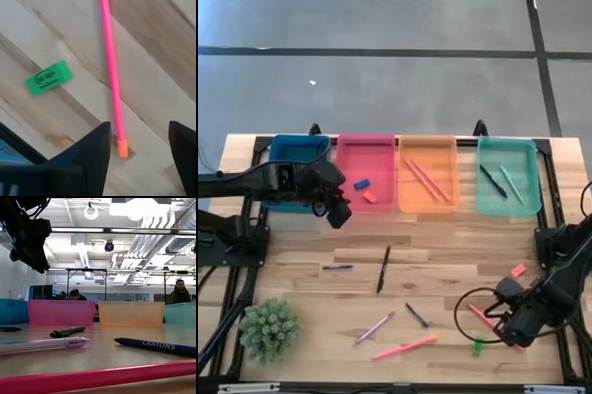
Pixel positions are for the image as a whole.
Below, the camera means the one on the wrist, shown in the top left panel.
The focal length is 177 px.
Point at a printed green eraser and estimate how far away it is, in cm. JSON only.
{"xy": [48, 77], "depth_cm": 18.0}
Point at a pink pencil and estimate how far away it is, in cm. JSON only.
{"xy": [110, 65], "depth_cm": 17.0}
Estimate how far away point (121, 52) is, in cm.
16.8
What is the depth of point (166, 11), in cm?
15.0
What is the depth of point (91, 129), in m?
0.20
